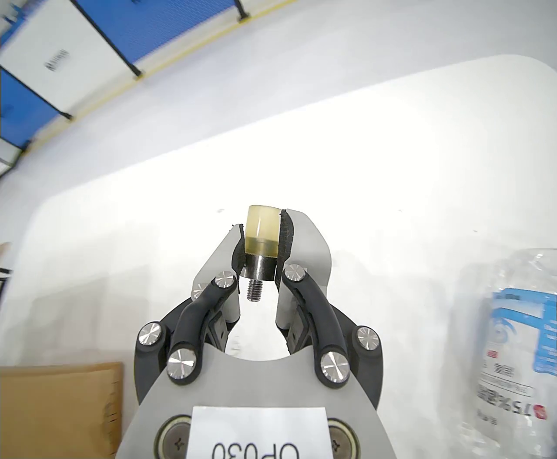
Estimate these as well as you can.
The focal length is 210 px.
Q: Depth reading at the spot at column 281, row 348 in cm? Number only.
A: 19.3
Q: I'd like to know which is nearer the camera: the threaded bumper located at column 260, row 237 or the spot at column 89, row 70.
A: threaded bumper located at column 260, row 237
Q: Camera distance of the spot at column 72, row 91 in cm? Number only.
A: 235.2
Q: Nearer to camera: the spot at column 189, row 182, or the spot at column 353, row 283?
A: spot at column 353, row 283
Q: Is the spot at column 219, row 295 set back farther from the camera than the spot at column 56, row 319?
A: No.
